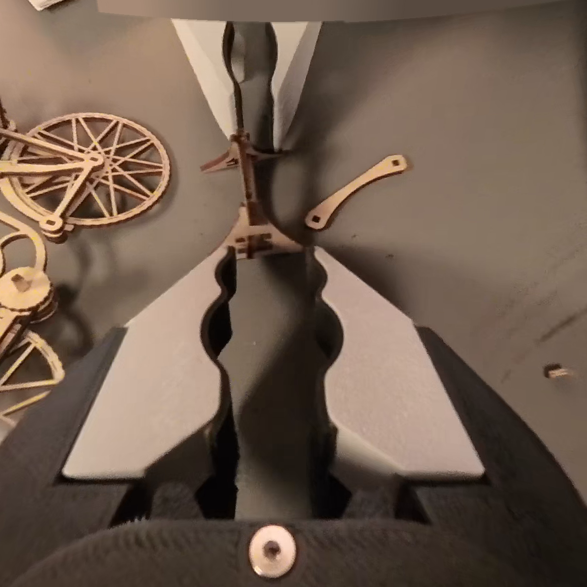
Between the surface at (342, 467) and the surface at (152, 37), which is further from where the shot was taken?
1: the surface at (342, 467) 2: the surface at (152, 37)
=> 2
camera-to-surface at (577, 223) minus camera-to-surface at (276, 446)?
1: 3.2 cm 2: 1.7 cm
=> 1
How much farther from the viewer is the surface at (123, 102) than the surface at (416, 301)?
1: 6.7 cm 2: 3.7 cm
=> 2
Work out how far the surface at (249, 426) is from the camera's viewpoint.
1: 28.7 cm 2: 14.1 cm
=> 2
